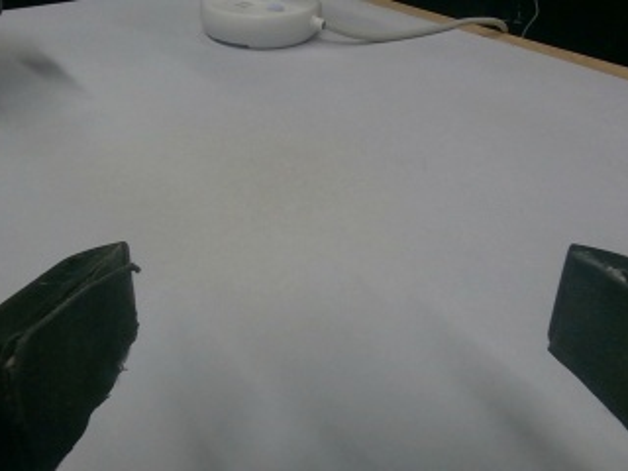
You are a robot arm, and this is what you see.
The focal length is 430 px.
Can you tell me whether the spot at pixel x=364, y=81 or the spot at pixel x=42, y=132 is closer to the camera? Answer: the spot at pixel x=42, y=132
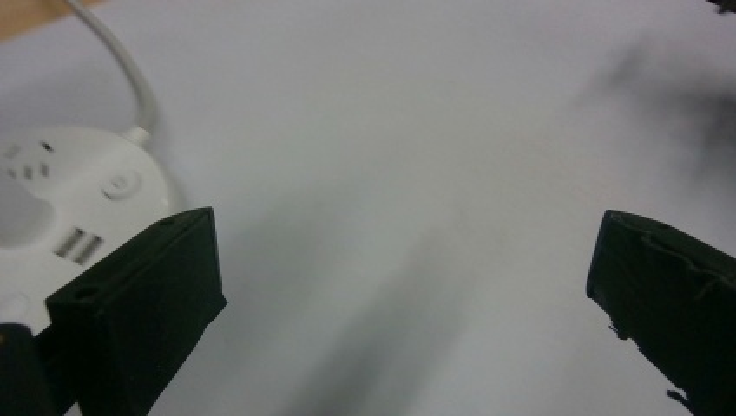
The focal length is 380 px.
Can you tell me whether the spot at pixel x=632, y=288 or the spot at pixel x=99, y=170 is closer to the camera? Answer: the spot at pixel x=632, y=288
